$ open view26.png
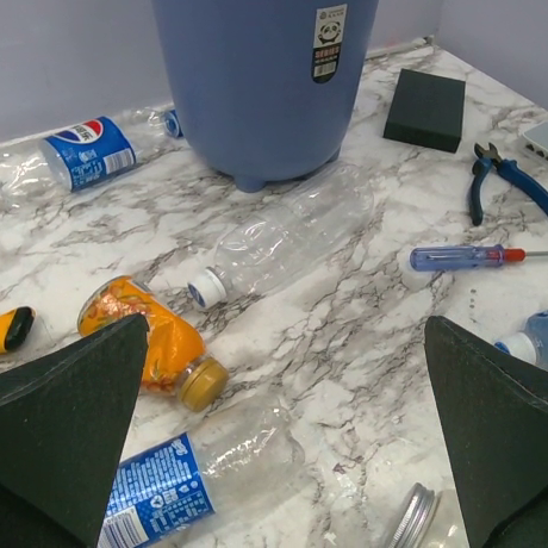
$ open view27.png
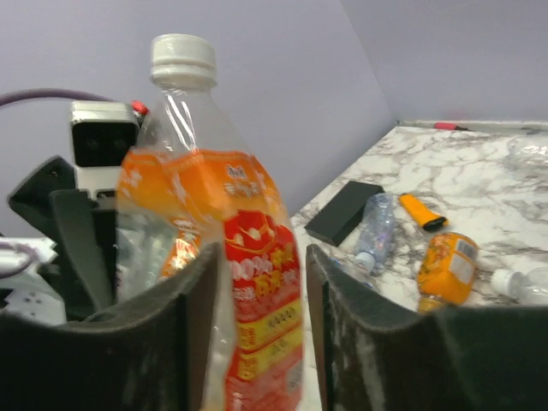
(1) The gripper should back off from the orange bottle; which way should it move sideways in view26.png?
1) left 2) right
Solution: 2)
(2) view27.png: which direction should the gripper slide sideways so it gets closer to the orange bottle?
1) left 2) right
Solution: 2)
